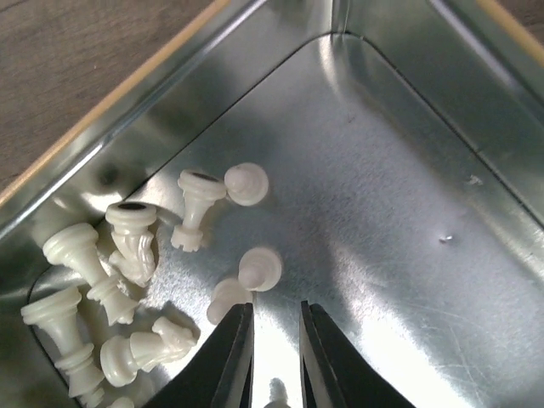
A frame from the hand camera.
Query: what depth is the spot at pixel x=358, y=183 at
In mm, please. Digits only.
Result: 123
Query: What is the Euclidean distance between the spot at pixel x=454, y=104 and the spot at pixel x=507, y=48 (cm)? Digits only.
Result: 3.5
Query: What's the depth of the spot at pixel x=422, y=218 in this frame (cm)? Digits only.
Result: 11.9
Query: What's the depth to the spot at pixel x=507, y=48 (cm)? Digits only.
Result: 7.3
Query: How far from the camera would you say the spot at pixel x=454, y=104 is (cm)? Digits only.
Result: 10.7
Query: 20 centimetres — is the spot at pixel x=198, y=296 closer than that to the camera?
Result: yes
